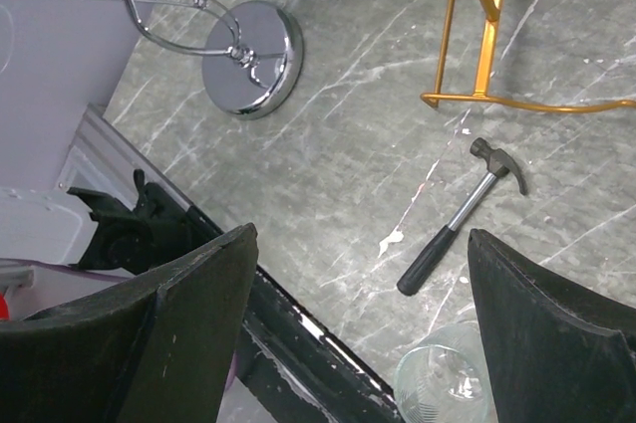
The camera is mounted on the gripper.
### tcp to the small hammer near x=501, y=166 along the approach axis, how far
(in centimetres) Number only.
18.1

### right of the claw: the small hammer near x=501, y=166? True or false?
true

